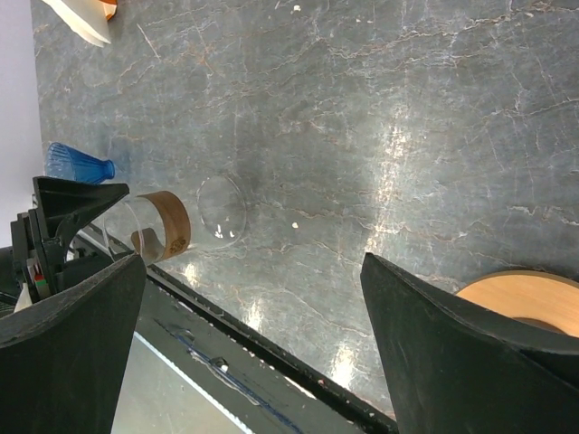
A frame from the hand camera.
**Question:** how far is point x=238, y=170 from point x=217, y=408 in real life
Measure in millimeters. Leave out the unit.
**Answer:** 346

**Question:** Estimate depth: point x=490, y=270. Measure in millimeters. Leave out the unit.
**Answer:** 302

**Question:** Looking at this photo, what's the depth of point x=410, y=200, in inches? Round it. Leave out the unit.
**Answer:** 13

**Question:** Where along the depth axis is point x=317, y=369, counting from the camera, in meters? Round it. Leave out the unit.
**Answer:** 0.42

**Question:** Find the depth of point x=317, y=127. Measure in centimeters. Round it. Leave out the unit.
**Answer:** 37

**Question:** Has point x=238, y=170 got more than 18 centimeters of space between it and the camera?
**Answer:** Yes.

